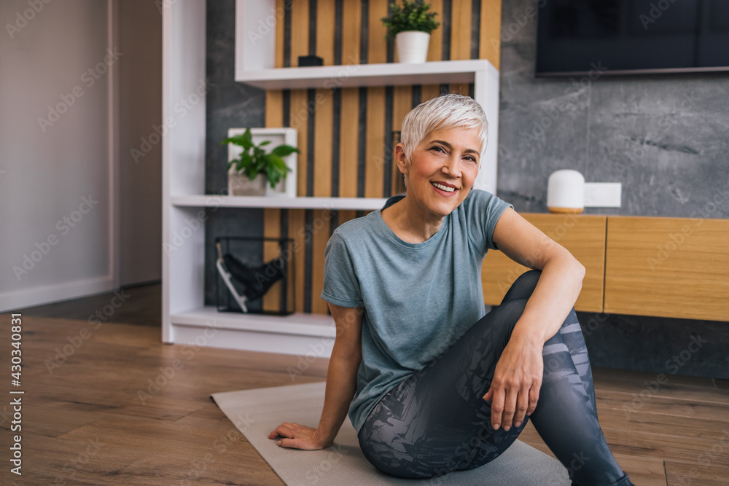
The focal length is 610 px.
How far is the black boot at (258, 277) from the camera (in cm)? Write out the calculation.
Endpoints: (223, 264), (286, 264)
Real size ≈ 31.2 cm
Size in pixels = 286 - 223 = 63 px
Distance from the camera = focal length × real size / size in pixels = 610 × 31.2 / 63 = 302.1 cm
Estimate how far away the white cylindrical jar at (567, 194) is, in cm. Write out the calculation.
Endpoints: (565, 169), (565, 213)
Real size ≈ 17.9 cm
Size in pixels = 213 - 169 = 44 px
Distance from the camera = focal length × real size / size in pixels = 610 × 17.9 / 44 = 248.2 cm
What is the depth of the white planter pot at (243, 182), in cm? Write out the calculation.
Endpoints: (228, 181), (266, 181)
Real size ≈ 18.5 cm
Size in pixels = 266 - 228 = 38 px
Distance from the camera = focal length × real size / size in pixels = 610 × 18.5 / 38 = 297.0 cm
